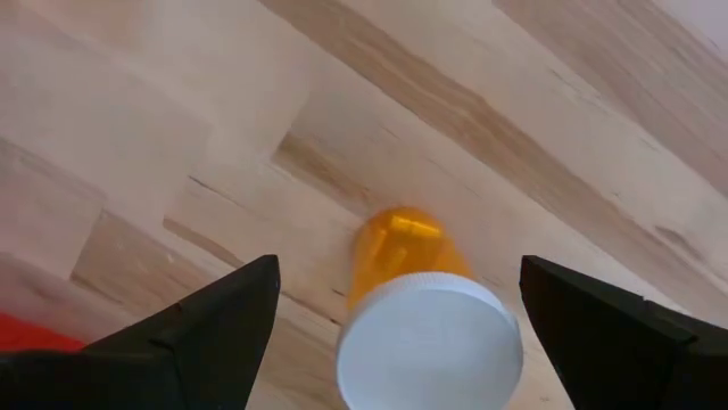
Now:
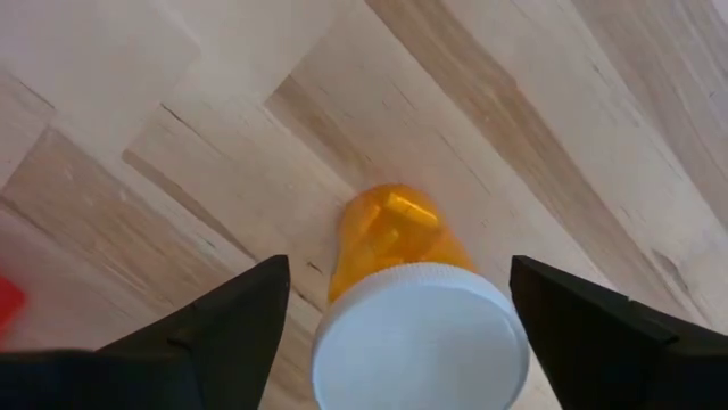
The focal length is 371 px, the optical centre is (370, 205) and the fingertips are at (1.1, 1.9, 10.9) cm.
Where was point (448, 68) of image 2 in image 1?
[422, 100]
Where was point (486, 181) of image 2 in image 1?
[478, 190]
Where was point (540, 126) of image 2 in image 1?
[516, 133]
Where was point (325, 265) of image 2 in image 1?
[346, 289]
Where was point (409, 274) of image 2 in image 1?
[410, 282]
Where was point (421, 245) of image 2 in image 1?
[428, 258]
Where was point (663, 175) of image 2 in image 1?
[645, 155]
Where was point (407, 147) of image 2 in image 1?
[401, 173]
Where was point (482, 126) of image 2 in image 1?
[463, 143]
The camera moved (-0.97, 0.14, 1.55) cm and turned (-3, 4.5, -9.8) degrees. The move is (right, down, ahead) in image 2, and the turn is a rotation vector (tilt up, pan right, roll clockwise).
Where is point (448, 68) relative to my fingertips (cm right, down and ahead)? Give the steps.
Match in image 1: (422, 100)
Lens distortion: small
With the camera's turn undone = (422, 100) rotated by (3, -4.5, 9.8) degrees = (412, 88)
Disparity in x = 412 - 448 = -36 px
Pixels from centre = 412 - 370 = 42 px
Depth = (focal length * move right - pixels from centre * move ahead) / disparity = (371 * (-0.97) - 42 * 1.55) / (-36) = (-359.87 - 65.1) / (-36) = -424.97 / (-36) = 11.8 cm
Right of the camera = (x - centre x) * depth / focal length = (448 - 370) * 11.8 / 371 = 2.5 cm
Down from the camera = (y - centre y) * depth / focal length = (68 - 205) * 11.8 / 371 = -4.4 cm
Offset = (right, down, depth) - fingertips = (2.5, -4.4, 11.8) - (1.1, 1.9, 10.9) = (1.4, -6.3, 0.9) cm
Is that point where the fingertips would close? no
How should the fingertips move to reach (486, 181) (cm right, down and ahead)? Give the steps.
Match in image 1: (478, 190)
Lens distortion: small
With the camera's turn undone = (478, 190) rotated by (3, -4.5, 9.8) degrees = (450, 187)
Disparity in x = 450 - 486 = -36 px
Pixels from centre = 450 - 370 = 80 px
Depth = (focal length * move right - pixels from centre * move ahead) / disparity = (371 * (-0.97) - 80 * 1.55) / (-36) = (-359.87 - 124) / (-36) = -483.87 / (-36) = 13.4 cm
Right of the camera = (x - centre x) * depth / focal length = (486 - 370) * 13.4 / 371 = 4.2 cm
Down from the camera = (y - centre y) * depth / focal length = (181 - 205) * 13.4 / 371 = -0.9 cm
Offset = (right, down, depth) - fingertips = (4.2, -0.9, 13.4) - (1.1, 1.9, 10.9) = (3.1, -2.8, 2.5) cm
Is that point where the fingertips would close? no
